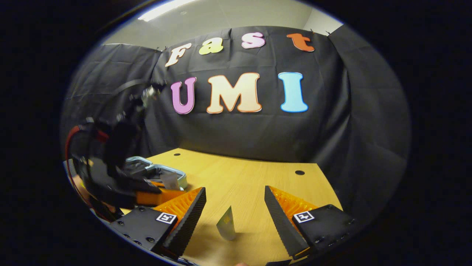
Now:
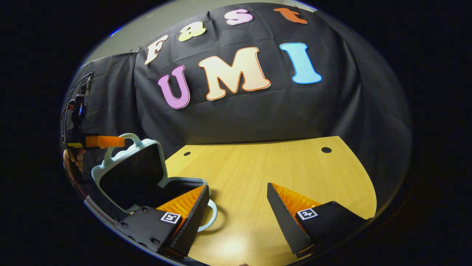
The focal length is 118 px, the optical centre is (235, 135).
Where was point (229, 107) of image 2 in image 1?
[222, 122]
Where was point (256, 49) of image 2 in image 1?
[257, 75]
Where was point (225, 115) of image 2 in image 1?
[218, 128]
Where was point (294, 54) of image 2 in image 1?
[287, 84]
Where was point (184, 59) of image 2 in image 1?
[198, 72]
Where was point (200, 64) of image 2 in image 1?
[209, 80]
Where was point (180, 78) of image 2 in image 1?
[190, 87]
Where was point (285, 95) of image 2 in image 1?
[271, 120]
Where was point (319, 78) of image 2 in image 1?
[305, 108]
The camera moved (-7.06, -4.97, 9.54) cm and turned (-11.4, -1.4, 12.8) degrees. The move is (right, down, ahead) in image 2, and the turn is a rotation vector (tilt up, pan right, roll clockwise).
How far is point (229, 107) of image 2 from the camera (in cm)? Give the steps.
In image 1: (222, 122)
Lens distortion: too large to triangulate
Depth ≈ 66.4 cm
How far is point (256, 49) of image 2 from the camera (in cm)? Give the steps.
In image 1: (257, 75)
Lens distortion: too large to triangulate
Depth ≈ 49.1 cm
